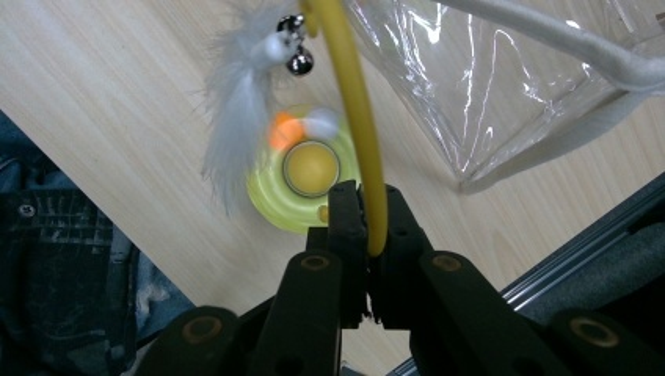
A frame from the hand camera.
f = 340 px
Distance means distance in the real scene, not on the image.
The Euclidean distance from pixel (165, 16) to pixel (590, 201) measures 0.404m.
The z-distance from the camera to pixel (170, 83) is 0.255m.
The depth of pixel (146, 287) is 0.295m.
The picture puts pixel (165, 16) at a depth of 0.245m.
From the lens, pixel (60, 290) is about 0.275m away.
